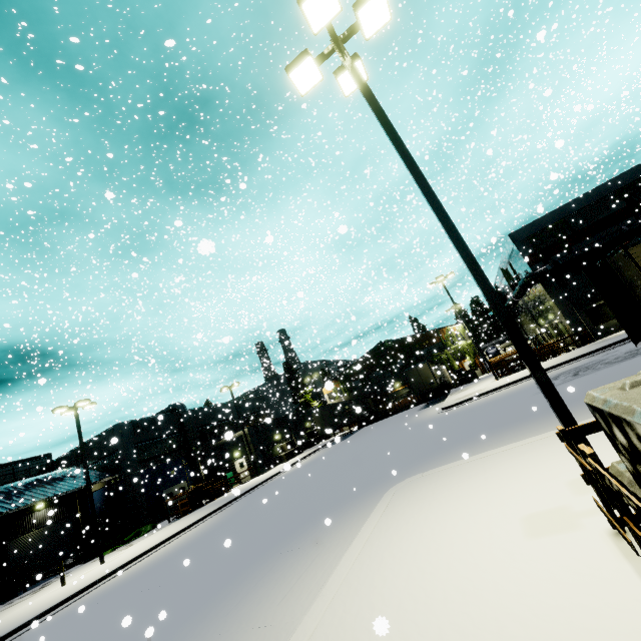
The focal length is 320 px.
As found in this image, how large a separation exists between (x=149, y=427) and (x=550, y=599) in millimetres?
38061

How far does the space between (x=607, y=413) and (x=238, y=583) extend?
30.1 feet

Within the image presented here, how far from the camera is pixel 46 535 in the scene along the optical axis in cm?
2920

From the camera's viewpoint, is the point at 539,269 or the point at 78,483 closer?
the point at 539,269

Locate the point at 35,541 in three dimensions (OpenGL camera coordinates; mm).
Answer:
(-25269, -19584, -28422)

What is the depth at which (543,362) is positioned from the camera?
2556 centimetres

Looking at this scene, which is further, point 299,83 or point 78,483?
point 78,483

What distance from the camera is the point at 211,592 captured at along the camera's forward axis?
8281 millimetres

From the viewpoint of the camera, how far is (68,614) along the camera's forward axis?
1214cm

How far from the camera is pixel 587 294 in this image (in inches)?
1019

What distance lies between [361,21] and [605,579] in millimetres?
9817

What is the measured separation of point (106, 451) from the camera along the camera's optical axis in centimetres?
3219

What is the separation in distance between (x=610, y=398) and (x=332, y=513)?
10.0 metres

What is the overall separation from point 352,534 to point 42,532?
36.2 meters

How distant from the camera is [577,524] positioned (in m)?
4.36

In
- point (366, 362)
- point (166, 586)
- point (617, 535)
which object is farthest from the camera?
point (366, 362)

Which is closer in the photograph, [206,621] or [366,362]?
[206,621]

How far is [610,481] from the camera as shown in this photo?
267cm

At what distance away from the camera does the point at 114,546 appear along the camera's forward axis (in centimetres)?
2553

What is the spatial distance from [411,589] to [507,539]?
158 cm

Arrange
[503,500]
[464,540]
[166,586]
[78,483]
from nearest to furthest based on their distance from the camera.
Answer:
1. [464,540]
2. [503,500]
3. [166,586]
4. [78,483]

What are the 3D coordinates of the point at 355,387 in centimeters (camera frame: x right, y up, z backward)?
(557, -1073, -5162)

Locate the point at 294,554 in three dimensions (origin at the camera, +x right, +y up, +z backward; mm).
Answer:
(-672, -6151, -8430)
